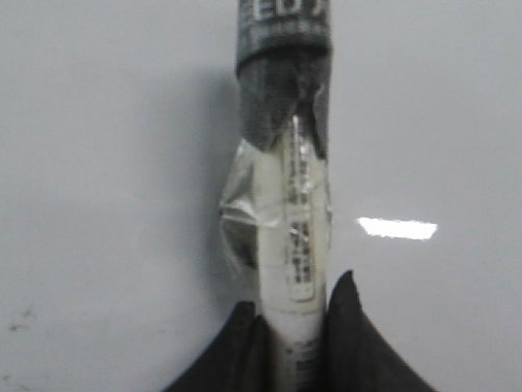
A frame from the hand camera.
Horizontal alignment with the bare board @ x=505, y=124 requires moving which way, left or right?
Right
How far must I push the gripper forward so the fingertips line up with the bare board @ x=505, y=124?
~5.6 cm
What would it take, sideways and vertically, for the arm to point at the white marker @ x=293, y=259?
0.1 cm left and 3.0 cm up
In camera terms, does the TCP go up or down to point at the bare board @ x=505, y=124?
Up
